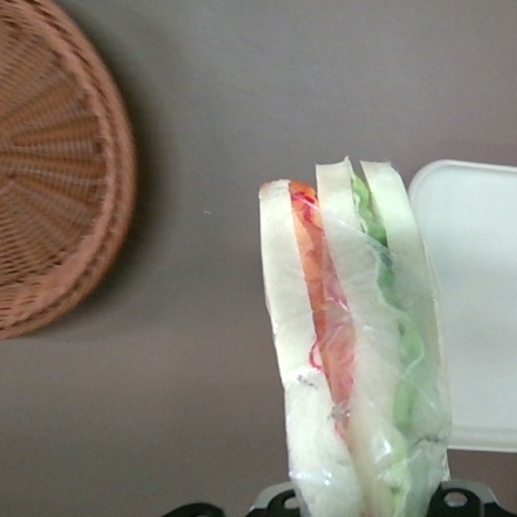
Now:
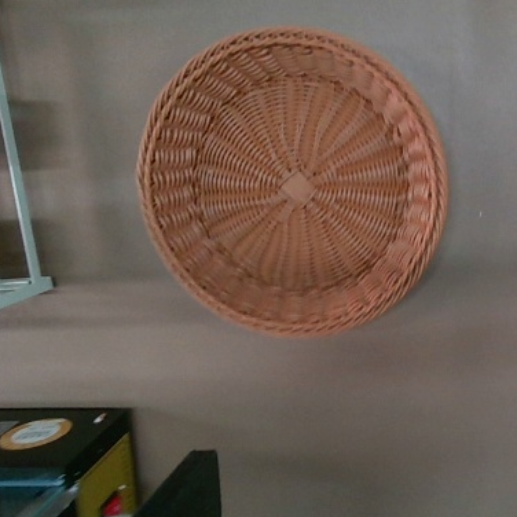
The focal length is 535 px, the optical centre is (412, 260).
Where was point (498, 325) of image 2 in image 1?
[228, 350]
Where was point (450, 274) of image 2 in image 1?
[168, 282]
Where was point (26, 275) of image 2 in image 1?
out of view
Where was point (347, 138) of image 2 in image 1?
[28, 97]
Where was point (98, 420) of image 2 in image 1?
out of view
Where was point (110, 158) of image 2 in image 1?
out of view
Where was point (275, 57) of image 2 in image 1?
out of view
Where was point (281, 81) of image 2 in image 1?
out of view
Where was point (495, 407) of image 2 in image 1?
[224, 449]
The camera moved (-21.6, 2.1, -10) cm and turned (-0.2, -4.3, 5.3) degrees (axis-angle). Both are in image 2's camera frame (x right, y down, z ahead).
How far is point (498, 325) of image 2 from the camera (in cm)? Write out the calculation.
Same point in image 1: (228, 350)
Lens distortion: small
Corrected for the turn = (228, 350) rotated by (0.2, 4.3, -5.3) degrees = (281, 361)
Parallax in x = 281 − 498 = -217 px
Pixels from centre = 281 − 412 = -131 px
Depth = (focal length × move right − pixels from centre × move ahead) / parallax = (535 × (-21.6) − (-131) × (-10)) / (-217) = (-11556 − 1310) / (-217) = -12866 / (-217) = 59.3 cm
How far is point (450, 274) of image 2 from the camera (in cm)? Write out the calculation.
Same point in image 1: (168, 282)
Lens distortion: small
Corrected for the turn = (168, 282) rotated by (0.2, 4.3, -5.3) degrees = (218, 299)
Parallax in x = 218 − 450 = -232 px
Pixels from centre = 218 − 412 = -194 px
Depth = (focal length × move right − pixels from centre × move ahead) / parallax = (535 × (-21.6) − (-194) × (-10)) / (-232) = (-11556 − 1940) / (-232) = -13496 / (-232) = 58.2 cm
